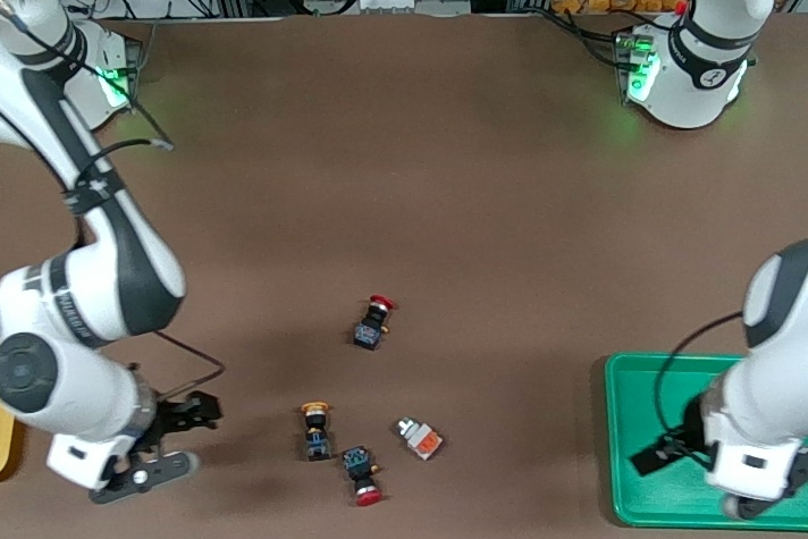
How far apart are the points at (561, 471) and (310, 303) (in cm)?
45.8
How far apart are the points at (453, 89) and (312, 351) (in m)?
0.54
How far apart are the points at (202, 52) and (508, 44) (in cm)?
55.3
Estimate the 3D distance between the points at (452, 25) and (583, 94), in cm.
26.9
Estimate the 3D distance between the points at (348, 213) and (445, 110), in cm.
25.9
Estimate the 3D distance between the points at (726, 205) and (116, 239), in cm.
98.0
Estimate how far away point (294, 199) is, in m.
1.23
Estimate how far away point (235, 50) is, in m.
1.34
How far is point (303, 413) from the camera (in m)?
1.09
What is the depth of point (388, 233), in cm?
120.7
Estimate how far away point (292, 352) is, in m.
1.13
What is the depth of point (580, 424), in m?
1.08
